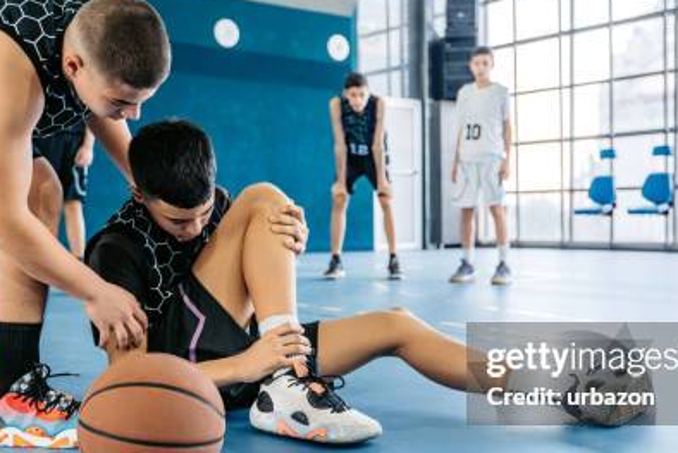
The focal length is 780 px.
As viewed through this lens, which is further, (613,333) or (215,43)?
(215,43)

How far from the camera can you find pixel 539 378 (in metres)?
1.66

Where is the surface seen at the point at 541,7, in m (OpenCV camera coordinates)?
(2.86, -3.08, 10.99)

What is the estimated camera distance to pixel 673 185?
914cm

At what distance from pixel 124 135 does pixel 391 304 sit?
89.3 inches

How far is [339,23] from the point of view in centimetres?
992

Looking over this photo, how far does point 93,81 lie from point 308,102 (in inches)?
329

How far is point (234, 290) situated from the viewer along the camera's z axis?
5.48 ft

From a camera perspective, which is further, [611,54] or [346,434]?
[611,54]

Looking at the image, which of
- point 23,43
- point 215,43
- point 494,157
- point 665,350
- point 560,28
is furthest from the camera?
point 560,28

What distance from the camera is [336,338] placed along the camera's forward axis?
1745 mm

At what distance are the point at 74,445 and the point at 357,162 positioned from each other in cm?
467

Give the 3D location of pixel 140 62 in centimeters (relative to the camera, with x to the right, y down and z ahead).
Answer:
(-32, -27, 130)

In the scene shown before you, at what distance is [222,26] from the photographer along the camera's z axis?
8.92 metres

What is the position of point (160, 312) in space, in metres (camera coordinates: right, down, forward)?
(-0.38, 0.18, 1.67)

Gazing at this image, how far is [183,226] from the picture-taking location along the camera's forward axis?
1.59 metres

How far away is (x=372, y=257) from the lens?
28.3 feet

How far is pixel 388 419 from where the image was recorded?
5.69 feet

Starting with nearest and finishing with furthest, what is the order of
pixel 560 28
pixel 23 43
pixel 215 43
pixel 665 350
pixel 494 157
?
pixel 23 43, pixel 665 350, pixel 494 157, pixel 215 43, pixel 560 28

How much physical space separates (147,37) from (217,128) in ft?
25.2

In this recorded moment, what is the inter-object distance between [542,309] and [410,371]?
4.73ft

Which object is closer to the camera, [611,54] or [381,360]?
[381,360]

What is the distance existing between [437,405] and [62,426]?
2.75 ft
